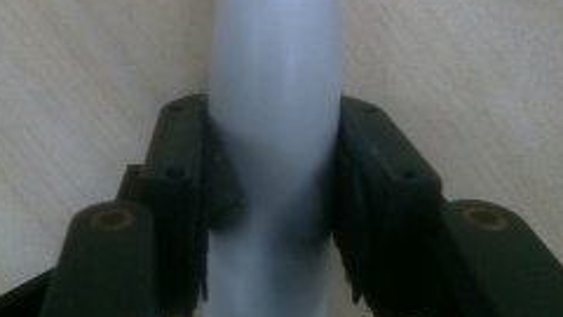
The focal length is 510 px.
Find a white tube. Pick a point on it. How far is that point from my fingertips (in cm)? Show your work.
Where the fingertips would meet: pixel (259, 130), depth: about 11.2 cm
White tube: pixel (277, 31), depth: about 8.2 cm
Ahead = object depth - fingertip depth = 8.2 - 11.2 = -3.0 cm
Right of the fingertips: about 0.1 cm
Down from the fingertips: about -1.8 cm
Distance = sqrt(ahead^2 + right^2 + down^2) = sqrt((-3.0)^2 + 0.1^2 + (-1.8)^2) = 3.5 cm
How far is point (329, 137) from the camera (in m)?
0.09
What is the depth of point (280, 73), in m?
0.08
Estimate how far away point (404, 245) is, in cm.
7.3
